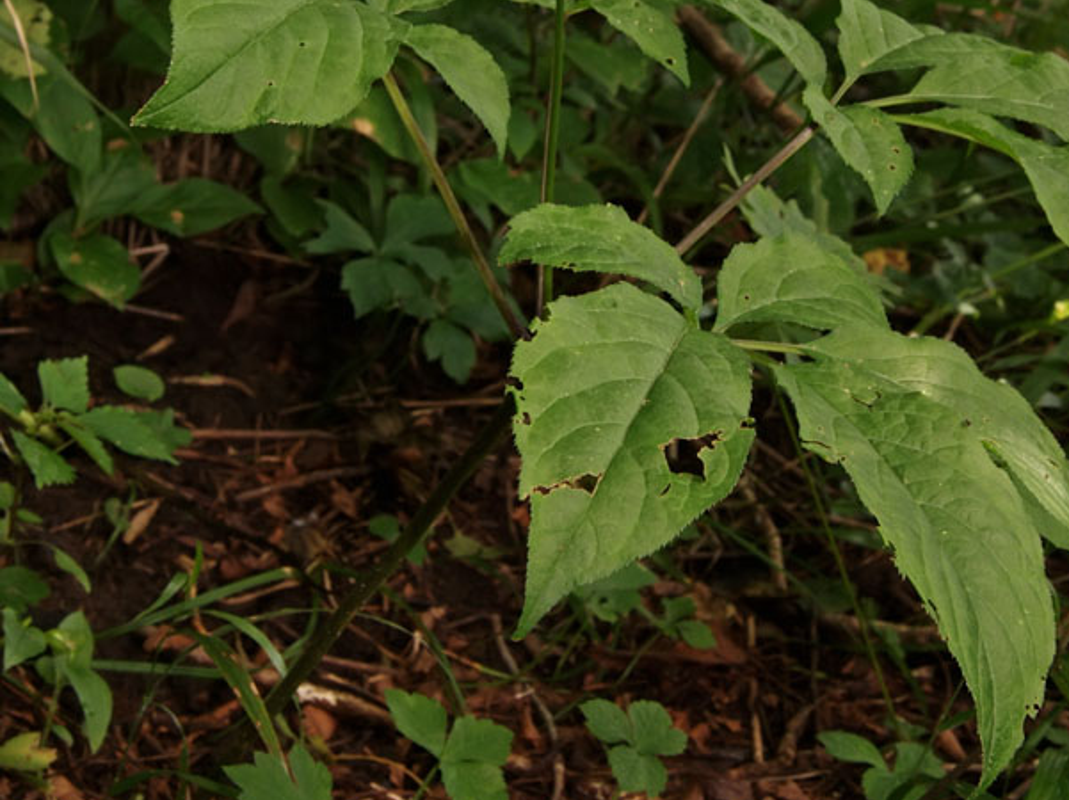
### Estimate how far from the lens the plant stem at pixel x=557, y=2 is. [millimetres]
656 millimeters

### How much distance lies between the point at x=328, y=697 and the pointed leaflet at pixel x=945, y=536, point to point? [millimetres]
364 millimeters

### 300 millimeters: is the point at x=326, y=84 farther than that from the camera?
yes

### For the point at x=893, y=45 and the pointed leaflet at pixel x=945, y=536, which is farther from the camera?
the point at x=893, y=45

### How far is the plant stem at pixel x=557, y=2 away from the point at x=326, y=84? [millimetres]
92 millimeters

